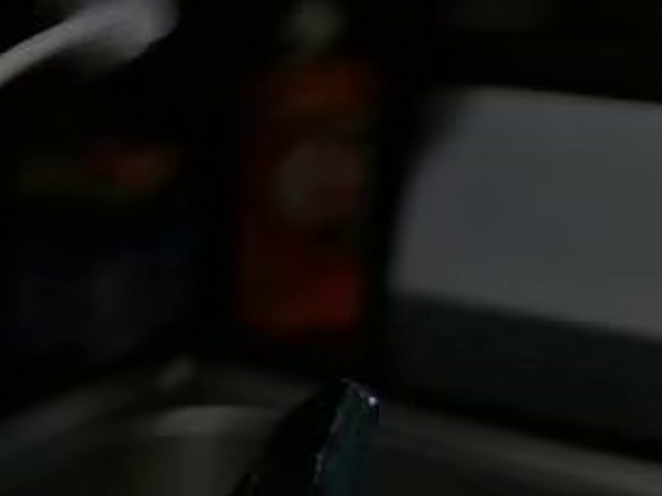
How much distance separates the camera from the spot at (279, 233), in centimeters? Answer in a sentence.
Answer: From the lens, the spot at (279, 233) is about 69.8 cm away.
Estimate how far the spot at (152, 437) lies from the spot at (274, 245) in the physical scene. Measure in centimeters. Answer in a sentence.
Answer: In the real scene, the spot at (274, 245) and the spot at (152, 437) are separated by 16.4 cm, point to point.
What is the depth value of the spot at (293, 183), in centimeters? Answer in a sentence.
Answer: The estimated depth of the spot at (293, 183) from the camera is 68.6 cm.
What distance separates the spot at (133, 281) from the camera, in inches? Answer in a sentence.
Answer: Along the camera's viewing axis, the spot at (133, 281) is 25.7 in out.
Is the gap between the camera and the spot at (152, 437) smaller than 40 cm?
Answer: No
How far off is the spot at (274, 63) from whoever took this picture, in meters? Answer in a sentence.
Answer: The spot at (274, 63) sits 0.688 m from the camera.
